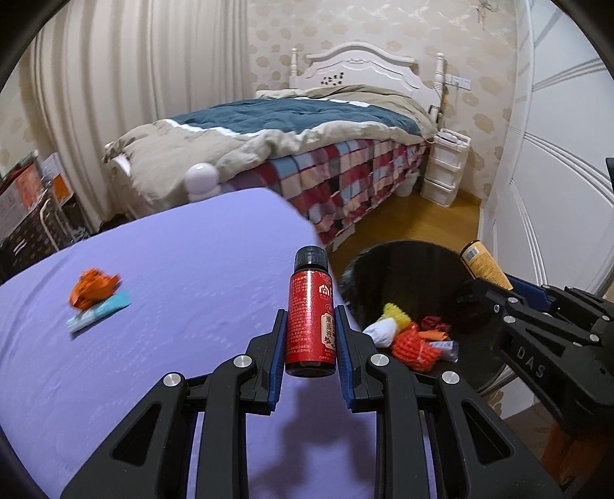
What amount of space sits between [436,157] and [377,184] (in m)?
0.859

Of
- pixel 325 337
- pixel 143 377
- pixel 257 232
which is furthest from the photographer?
pixel 257 232

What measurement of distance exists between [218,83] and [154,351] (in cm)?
236.7

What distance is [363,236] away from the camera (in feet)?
4.248

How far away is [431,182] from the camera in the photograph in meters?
1.554

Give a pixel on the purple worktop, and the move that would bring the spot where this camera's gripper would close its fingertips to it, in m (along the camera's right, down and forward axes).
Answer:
[173, 269], offset (-0.146, -0.023, 0.091)

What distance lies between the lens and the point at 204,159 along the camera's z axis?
0.383 m

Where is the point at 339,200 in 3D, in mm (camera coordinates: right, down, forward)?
(100, -195, 780)

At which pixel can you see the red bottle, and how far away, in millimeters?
[310, 319], 104 millimeters

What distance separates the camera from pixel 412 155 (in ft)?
4.235

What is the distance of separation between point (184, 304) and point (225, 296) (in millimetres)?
40

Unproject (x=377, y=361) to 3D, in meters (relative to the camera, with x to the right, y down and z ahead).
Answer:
(0.023, 0.036, 0.074)

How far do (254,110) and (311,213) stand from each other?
2.165 ft

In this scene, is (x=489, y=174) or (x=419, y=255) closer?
(x=419, y=255)

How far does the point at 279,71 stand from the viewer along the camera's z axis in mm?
1961

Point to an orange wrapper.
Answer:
[94, 294]

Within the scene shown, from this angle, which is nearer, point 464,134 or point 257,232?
point 257,232

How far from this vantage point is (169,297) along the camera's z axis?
194 mm

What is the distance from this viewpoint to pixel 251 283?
0.678 feet

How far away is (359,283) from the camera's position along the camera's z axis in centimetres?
33.8
